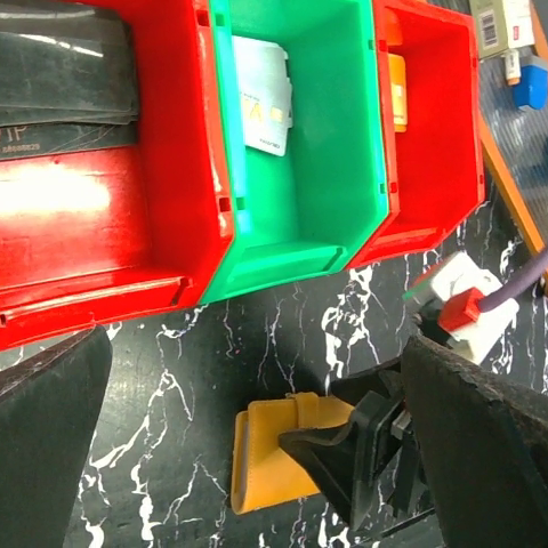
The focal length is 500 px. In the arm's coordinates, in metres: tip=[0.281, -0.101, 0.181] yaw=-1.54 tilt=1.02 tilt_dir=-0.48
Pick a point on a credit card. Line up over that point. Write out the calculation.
Credit card: at (17, 142)
Where the gripper would land: (100, 306)
Error right in the picture ≈ -0.030 m
Error up in the picture ≈ 0.083 m
Picture right, in the arm's axes = (cos(yaw), sin(yaw)) = (cos(-1.54), sin(-1.54)) = (0.031, -1.000)
Picture up, in the arm's axes = (-sin(yaw), cos(yaw)) = (1.000, 0.031)
Move = error right × picture right + error up × picture up = -0.030 × (0.031, -1.000) + 0.083 × (1.000, 0.031) = (0.082, 0.033) m
Goal = tip + move = (0.281, -0.101) + (0.082, 0.033) = (0.363, -0.068) m
Distance to move = √(0.082² + 0.033²) = 0.088 m
Lined up before the move (within 0.02 m)? 0.088 ≥ 0.02, so no
